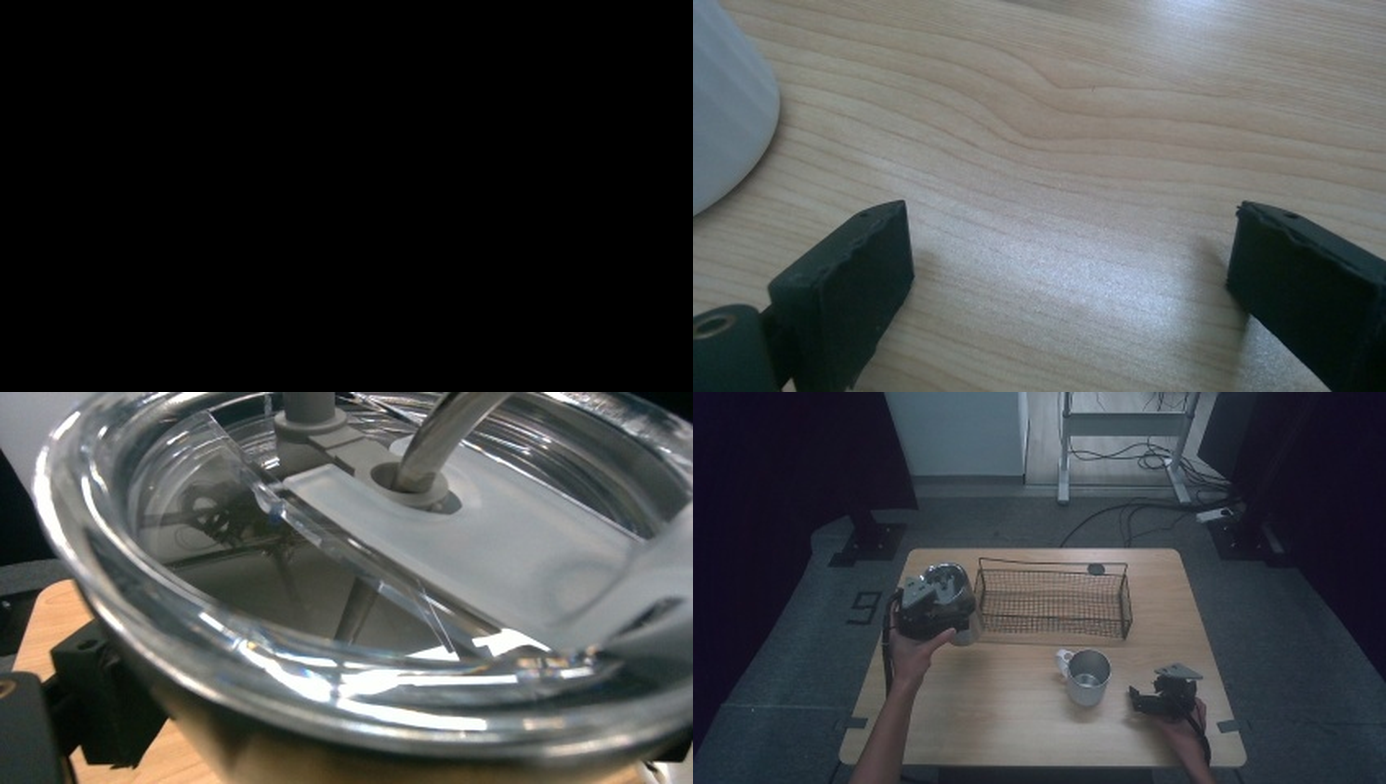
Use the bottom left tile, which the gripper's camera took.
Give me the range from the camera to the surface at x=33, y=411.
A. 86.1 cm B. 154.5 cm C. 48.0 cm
A
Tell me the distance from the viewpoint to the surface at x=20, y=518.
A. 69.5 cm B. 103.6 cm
B
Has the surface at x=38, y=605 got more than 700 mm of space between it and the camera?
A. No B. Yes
A
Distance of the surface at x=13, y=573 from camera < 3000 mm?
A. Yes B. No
A
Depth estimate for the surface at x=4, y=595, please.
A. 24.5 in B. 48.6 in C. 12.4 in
B
